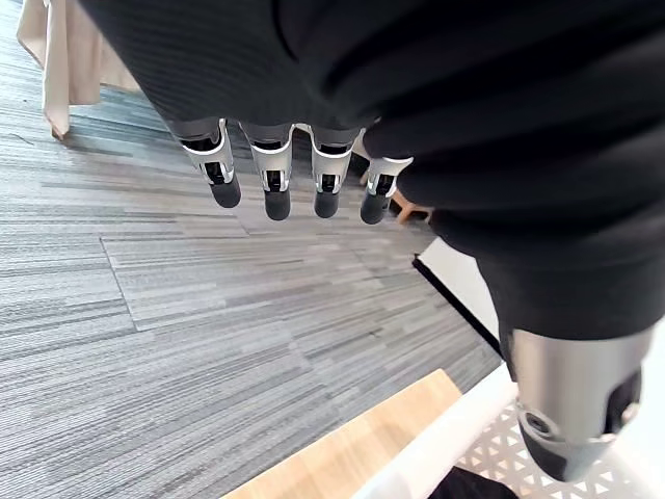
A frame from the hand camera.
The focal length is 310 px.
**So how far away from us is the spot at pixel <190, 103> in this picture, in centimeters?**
7.5 centimeters

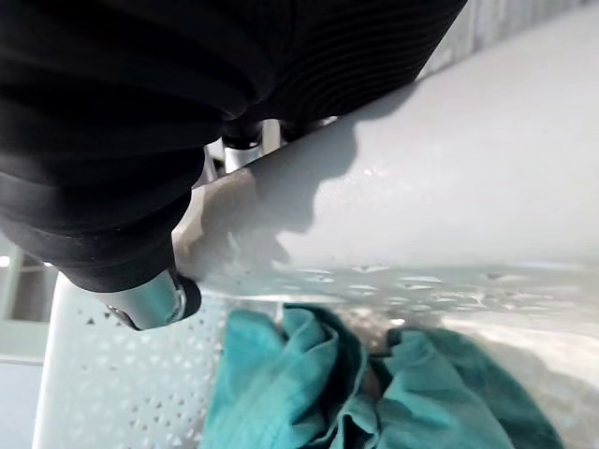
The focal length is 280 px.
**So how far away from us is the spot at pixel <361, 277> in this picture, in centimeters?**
7.6 centimeters

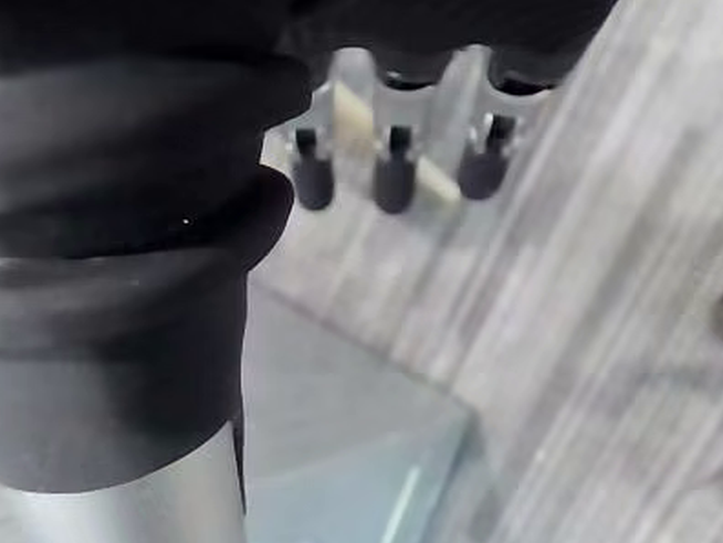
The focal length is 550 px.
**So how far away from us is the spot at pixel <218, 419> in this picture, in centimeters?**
6.7 centimeters

